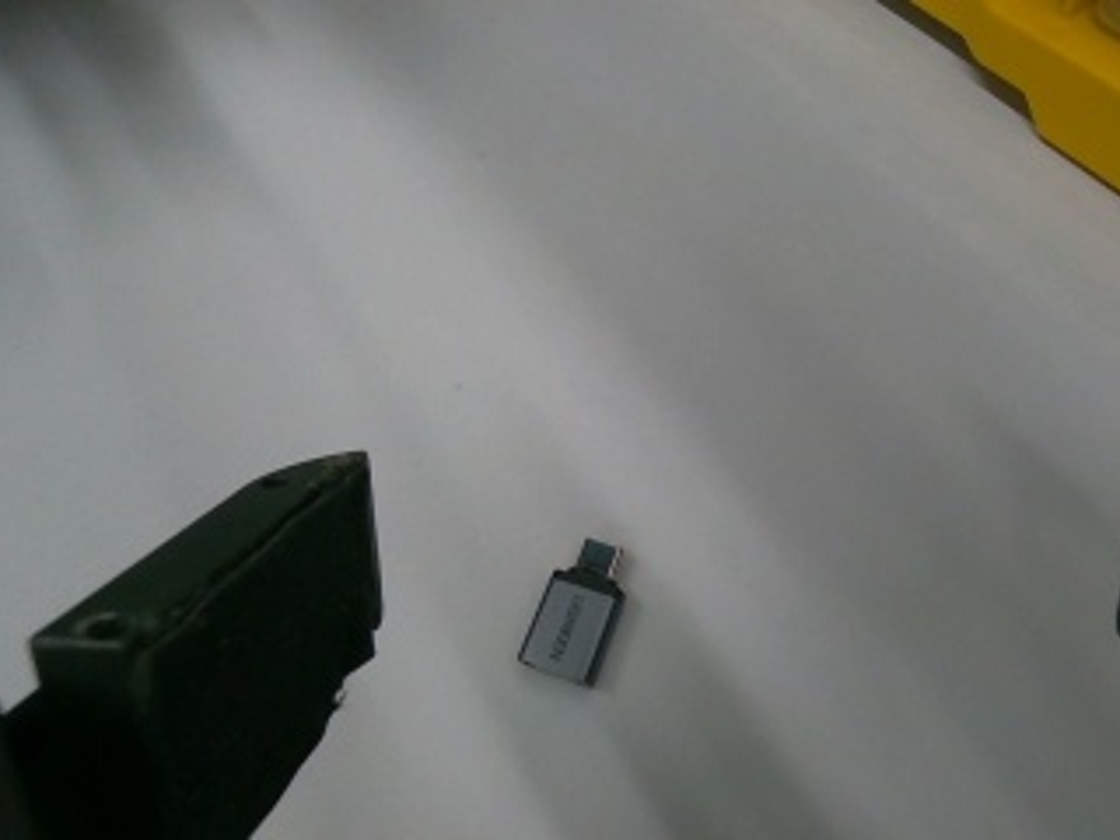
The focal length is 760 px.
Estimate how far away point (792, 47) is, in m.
0.221
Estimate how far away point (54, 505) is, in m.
0.170
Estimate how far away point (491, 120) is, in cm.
21.7
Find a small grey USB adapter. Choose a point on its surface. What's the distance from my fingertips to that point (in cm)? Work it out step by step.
Where the fingertips would meet: pixel (731, 464), depth: about 11.2 cm
Small grey USB adapter: pixel (575, 621), depth: about 14.2 cm
Forward = object depth - fingertip depth = 14.2 - 11.2 = 3.0 cm
Right of the fingertips: about -2.7 cm
Down from the fingertips: about 3.1 cm
Distance = sqrt(forward^2 + right^2 + down^2) = sqrt(3.0^2 + (-2.7)^2 + 3.1^2) = 5.1 cm
